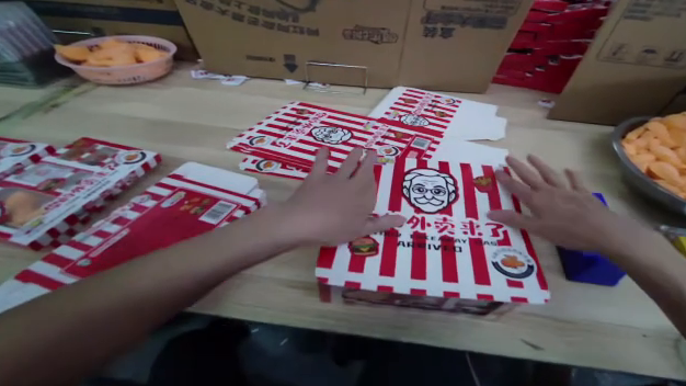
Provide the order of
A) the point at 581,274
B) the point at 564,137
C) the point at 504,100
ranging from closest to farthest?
1. the point at 581,274
2. the point at 564,137
3. the point at 504,100

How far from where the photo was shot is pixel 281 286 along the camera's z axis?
46.6cm

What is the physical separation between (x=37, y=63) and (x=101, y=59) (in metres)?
0.121

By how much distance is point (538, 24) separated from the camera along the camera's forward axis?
663 mm

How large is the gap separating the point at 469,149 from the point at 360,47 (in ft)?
1.229

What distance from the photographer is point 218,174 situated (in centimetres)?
53.7

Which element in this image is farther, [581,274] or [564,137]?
[564,137]

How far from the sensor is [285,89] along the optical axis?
0.789 metres

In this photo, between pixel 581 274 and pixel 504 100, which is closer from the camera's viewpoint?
pixel 581 274

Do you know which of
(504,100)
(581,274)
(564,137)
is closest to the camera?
(581,274)

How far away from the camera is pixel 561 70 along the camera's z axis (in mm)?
755

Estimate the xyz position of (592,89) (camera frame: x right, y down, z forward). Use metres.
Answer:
(0.514, -0.280, 0.612)

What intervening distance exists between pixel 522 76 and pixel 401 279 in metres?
0.804

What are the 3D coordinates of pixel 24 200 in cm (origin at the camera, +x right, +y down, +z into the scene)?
(-39.3, 0.2, 49.5)

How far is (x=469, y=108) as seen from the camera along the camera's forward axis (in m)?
0.709

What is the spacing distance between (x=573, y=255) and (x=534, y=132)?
0.356m

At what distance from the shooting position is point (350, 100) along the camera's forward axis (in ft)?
2.454

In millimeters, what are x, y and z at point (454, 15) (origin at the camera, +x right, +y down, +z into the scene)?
(215, -453, 570)

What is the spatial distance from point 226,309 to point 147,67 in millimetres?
693

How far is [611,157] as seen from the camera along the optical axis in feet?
1.991

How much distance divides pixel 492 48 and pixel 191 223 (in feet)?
2.281

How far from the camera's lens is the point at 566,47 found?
0.692 meters
